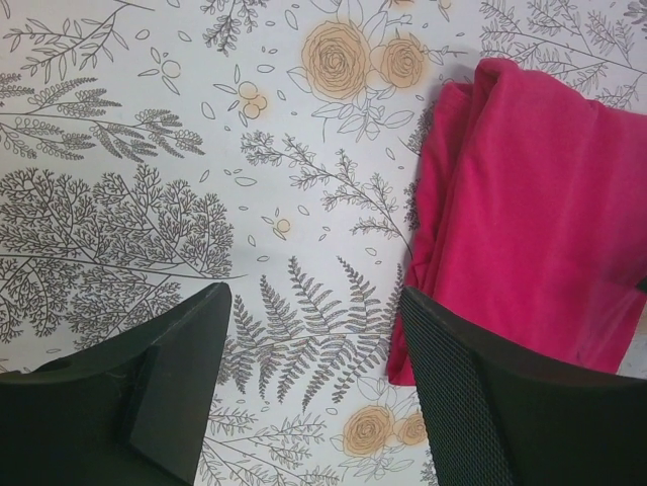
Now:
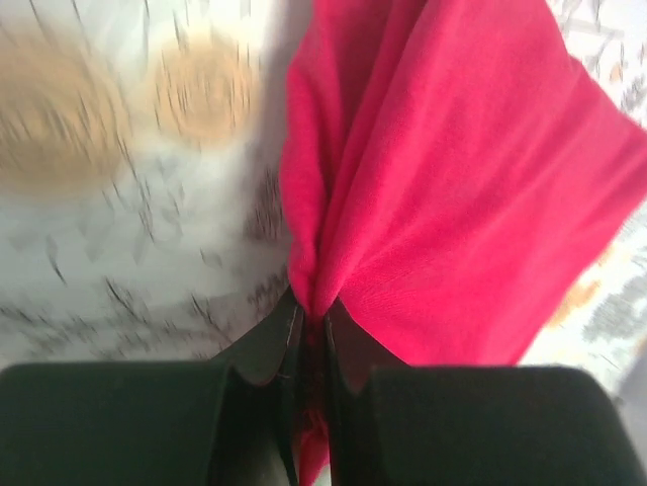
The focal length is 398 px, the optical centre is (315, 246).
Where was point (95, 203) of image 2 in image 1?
[348, 105]
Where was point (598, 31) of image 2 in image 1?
[632, 67]
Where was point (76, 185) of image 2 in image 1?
[342, 94]
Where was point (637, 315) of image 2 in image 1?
out of view
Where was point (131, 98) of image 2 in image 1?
[373, 58]
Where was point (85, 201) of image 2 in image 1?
[344, 103]
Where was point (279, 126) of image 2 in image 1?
[434, 86]
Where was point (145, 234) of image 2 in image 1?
[364, 129]
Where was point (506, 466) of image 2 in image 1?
on the gripper
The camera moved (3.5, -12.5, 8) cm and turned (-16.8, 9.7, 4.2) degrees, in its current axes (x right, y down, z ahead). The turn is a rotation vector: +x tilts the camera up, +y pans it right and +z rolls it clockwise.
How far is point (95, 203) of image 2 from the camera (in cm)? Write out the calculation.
Same point in image 1: (348, 105)
Lens distortion: small
Corrected for the turn = (348, 105) rotated by (16.8, -9.7, -4.2) degrees = (263, -47)
Parallax in y = -47 − 203 = -250 px
Pixels from centre = -47 − 246 = -293 px
Depth = (focal length × move down − pixels from centre × move ahead) ÷ parallax = (398 × (-12.5) − (-293) × 8) ÷ (-250) = (-4975 − (-2344)) ÷ (-250) = -2631 ÷ (-250) = 10.5 cm
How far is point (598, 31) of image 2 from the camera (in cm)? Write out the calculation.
Same point in image 1: (632, 67)
Lens distortion: small
Corrected for the turn = (632, 67) rotated by (16.8, -9.7, -4.2) degrees = (564, -89)
Parallax in y = -89 − 31 = -120 px
Pixels from centre = -89 − 246 = -335 px
Depth = (focal length × move down − pixels from centre × move ahead) ÷ parallax = (398 × (-12.5) − (-335) × 8) ÷ (-120) = (-4975 − (-2680)) ÷ (-120) = -2295 ÷ (-120) = 19.1 cm
